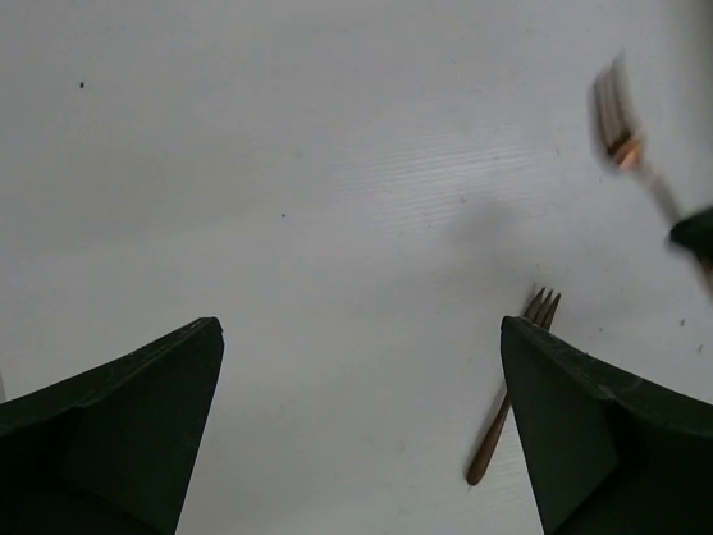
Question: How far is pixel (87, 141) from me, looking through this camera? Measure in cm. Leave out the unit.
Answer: 38.4

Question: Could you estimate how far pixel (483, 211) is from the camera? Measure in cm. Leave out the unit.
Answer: 39.4

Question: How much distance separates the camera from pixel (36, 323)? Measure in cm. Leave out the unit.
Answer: 37.9

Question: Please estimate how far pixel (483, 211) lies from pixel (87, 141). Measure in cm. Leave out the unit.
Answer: 30.7

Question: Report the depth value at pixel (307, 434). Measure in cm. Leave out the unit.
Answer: 38.5

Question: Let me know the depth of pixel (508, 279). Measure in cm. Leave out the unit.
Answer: 39.3

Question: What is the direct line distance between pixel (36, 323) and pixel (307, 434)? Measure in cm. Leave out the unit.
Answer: 21.9

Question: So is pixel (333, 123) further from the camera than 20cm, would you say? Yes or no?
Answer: Yes

